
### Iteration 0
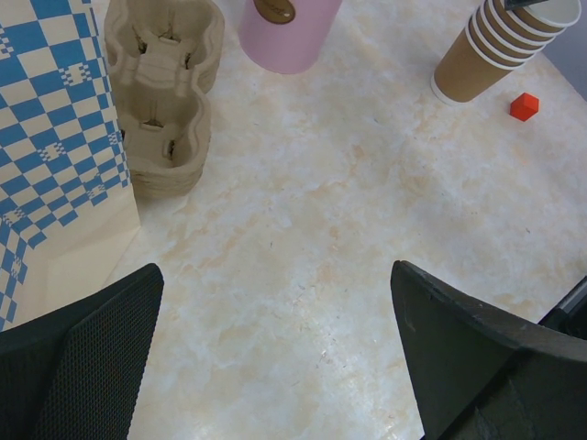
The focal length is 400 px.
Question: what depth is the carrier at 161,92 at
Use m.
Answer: 0.344 metres

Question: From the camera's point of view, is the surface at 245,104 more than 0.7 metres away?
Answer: no

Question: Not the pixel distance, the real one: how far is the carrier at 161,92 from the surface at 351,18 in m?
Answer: 0.347 metres

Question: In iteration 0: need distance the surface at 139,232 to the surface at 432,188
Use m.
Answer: 0.343 metres

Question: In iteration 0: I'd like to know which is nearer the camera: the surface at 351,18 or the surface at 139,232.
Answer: the surface at 139,232


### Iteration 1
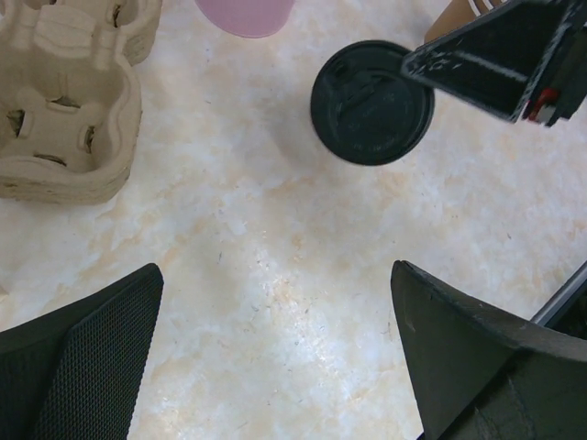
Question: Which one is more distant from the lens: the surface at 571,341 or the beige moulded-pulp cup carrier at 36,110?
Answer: the beige moulded-pulp cup carrier at 36,110

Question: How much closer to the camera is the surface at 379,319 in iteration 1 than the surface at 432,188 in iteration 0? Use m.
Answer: 0.117 metres

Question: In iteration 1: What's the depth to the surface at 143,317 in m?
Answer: 0.125 metres

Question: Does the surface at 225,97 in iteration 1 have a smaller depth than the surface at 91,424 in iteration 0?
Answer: no

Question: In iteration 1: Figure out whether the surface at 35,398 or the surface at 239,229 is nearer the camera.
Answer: the surface at 35,398

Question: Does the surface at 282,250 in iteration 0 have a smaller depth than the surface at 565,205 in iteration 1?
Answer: yes

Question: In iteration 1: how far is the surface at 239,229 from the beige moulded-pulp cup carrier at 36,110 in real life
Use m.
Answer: 0.174 metres

